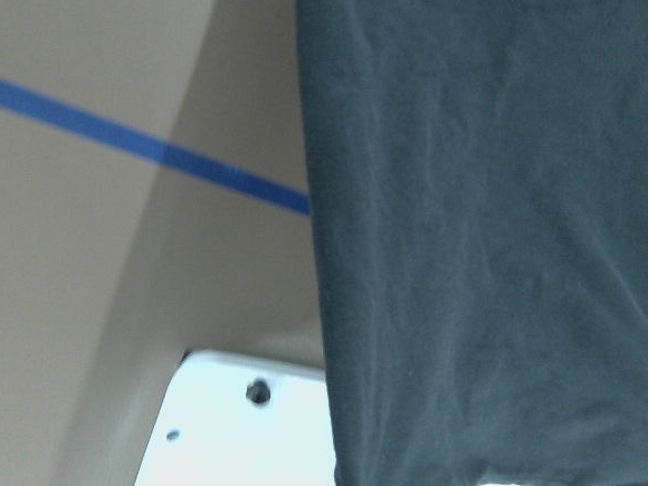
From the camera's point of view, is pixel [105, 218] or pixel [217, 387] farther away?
pixel [217, 387]
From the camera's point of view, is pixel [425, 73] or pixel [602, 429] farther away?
pixel [602, 429]
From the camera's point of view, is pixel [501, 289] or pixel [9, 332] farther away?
pixel [501, 289]
